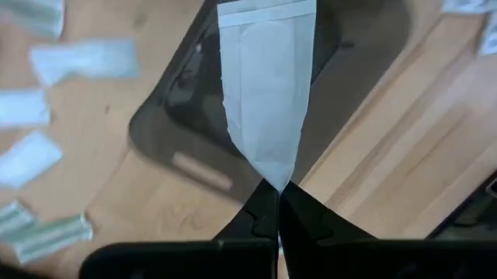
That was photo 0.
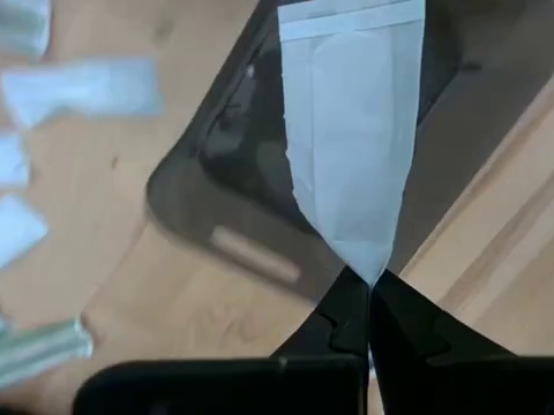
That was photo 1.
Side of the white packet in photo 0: left.
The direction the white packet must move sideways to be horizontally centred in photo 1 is right.
